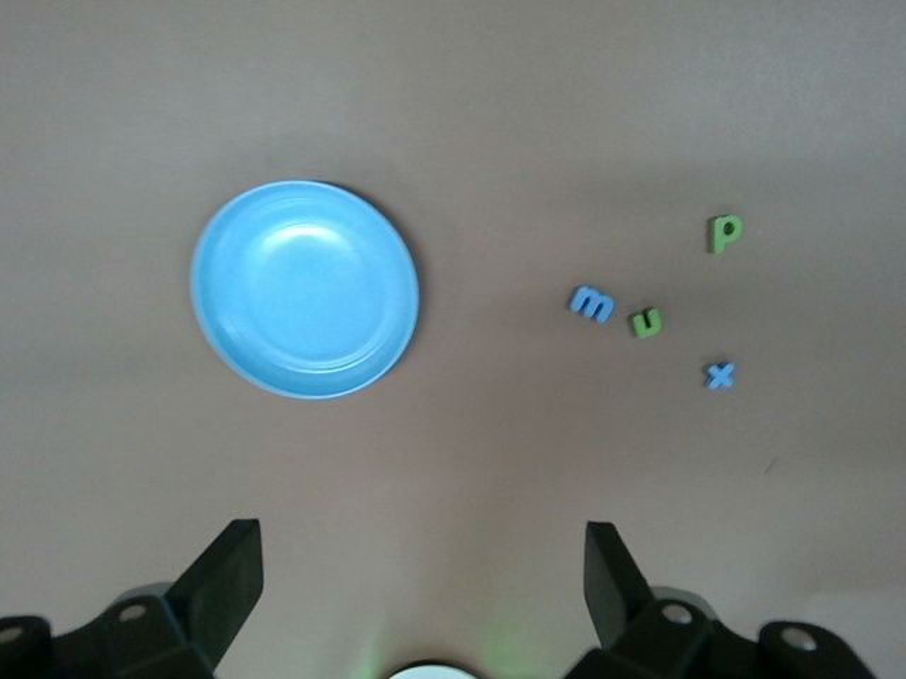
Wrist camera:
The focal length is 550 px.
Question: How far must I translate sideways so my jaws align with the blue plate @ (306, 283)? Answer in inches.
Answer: 5.1 inches left.

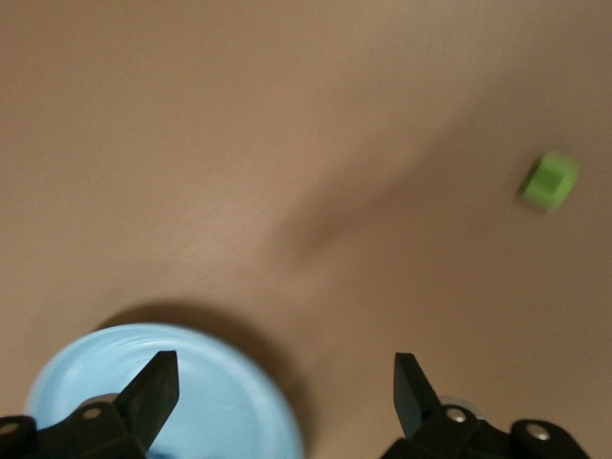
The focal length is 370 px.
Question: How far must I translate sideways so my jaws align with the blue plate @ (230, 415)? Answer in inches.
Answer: 1.9 inches left.

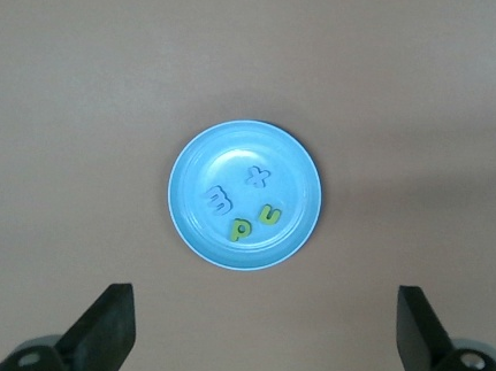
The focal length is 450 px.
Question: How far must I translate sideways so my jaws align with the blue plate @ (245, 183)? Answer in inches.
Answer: 2.2 inches left.

